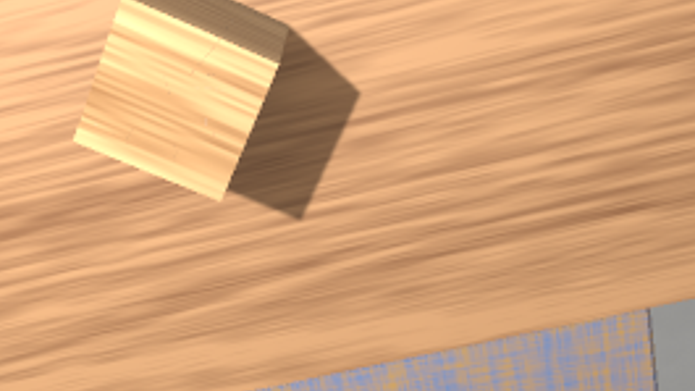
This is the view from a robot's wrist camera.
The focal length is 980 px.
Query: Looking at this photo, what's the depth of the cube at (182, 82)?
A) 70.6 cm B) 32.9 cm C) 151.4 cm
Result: B) 32.9 cm
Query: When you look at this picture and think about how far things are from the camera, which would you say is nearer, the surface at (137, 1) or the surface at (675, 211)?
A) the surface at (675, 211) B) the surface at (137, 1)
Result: B) the surface at (137, 1)
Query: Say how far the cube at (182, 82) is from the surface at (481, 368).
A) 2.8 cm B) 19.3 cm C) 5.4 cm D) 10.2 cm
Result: B) 19.3 cm
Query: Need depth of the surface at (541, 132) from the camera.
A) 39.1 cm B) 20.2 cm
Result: A) 39.1 cm
